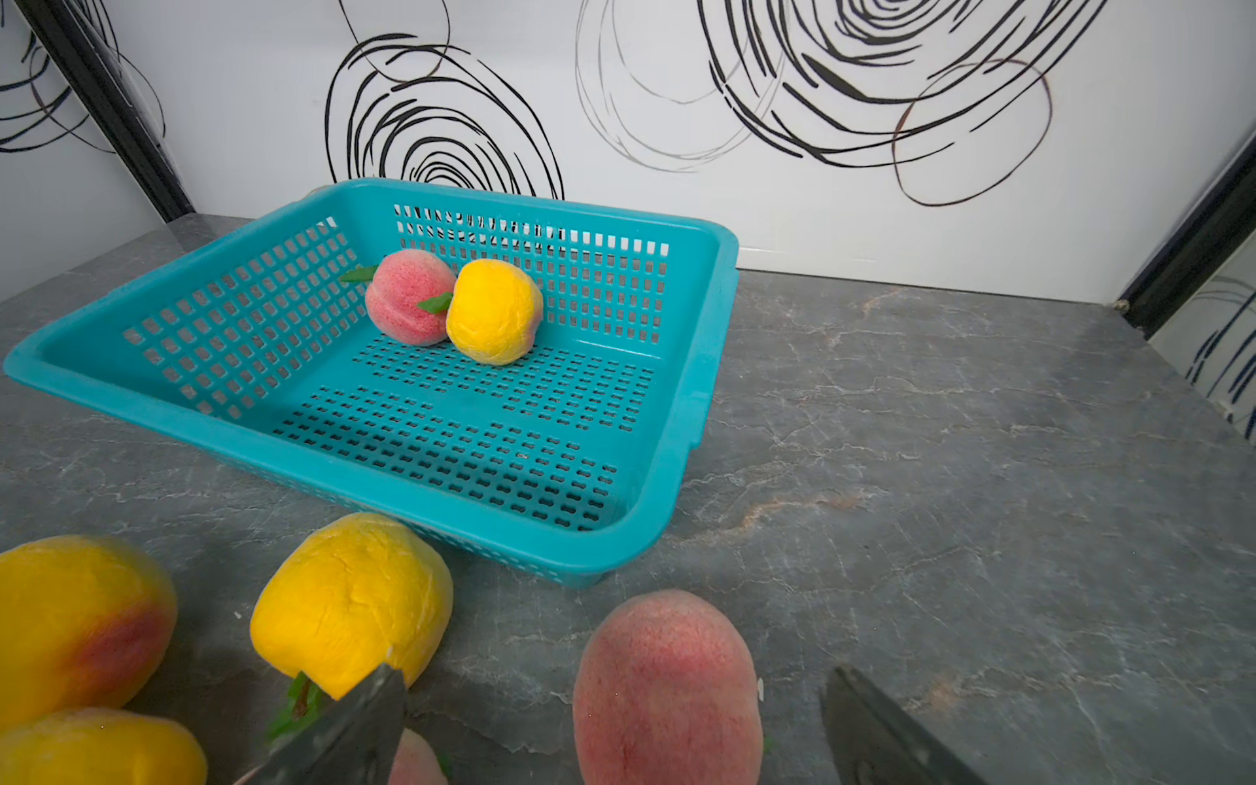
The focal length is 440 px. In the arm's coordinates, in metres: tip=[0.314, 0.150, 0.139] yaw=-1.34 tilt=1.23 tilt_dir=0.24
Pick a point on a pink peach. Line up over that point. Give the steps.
Pink peach: at (666, 685)
Going straight down, the gripper lands at: (640, 716)
Error right in the image ≈ 0.009 m
Error up in the image ≈ 0.008 m
Image right, in the arm's axes = (cos(yaw), sin(yaw)) = (cos(-1.34), sin(-1.34)) = (0.229, -0.973)
Image up, in the arm's axes = (-sin(yaw), cos(yaw)) = (0.973, 0.229)
Move = error right * image right + error up * image up = 0.009 * (0.229, -0.973) + 0.008 * (0.973, 0.229) = (0.010, -0.007) m
New position = tip + move = (0.314, 0.150) + (0.010, -0.007) = (0.324, 0.143) m
Length of the move = sqrt(0.010^2 + (-0.007)^2) = 0.012 m
Lined up before moving (within 0.02 m)? 0.012 < 0.02, so yes
